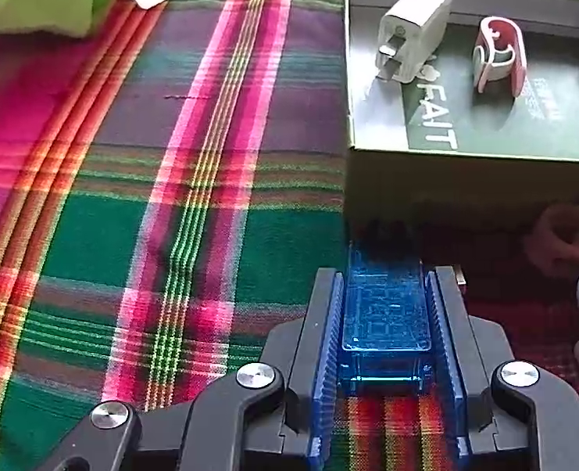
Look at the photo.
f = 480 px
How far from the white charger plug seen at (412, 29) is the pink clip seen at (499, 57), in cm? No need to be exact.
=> About 5 cm.
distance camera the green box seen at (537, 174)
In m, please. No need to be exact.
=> About 0.14 m.
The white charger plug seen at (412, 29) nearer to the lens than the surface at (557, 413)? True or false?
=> False.
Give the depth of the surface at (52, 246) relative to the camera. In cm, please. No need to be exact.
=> About 17 cm.
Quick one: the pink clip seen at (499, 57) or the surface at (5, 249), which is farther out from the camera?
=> The pink clip seen at (499, 57).
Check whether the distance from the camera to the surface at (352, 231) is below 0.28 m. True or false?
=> True.
